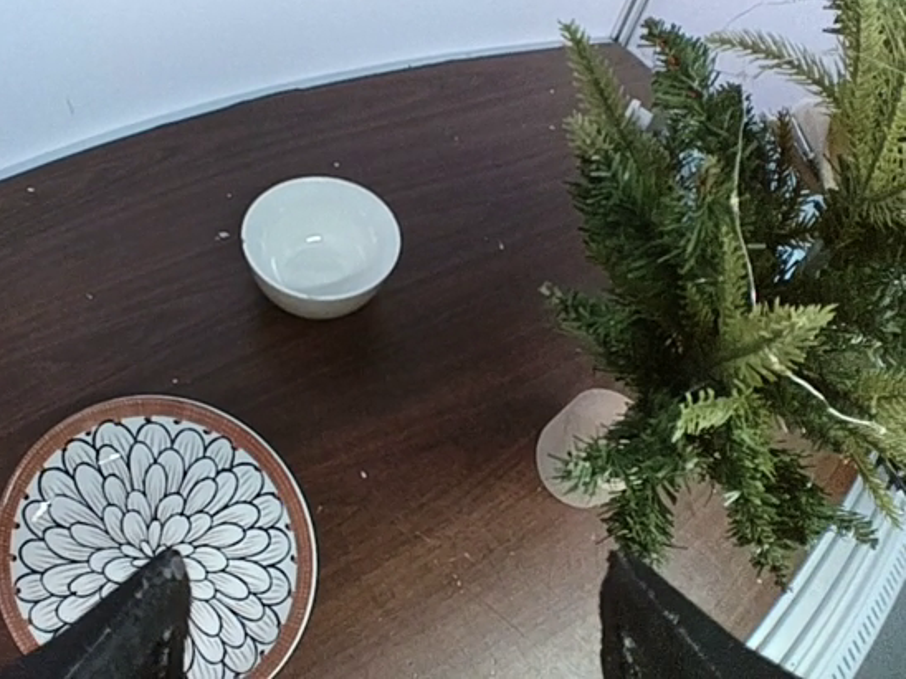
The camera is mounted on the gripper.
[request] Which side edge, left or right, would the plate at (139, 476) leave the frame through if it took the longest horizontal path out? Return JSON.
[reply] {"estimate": "right"}
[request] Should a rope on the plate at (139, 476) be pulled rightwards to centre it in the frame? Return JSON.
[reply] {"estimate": "yes"}
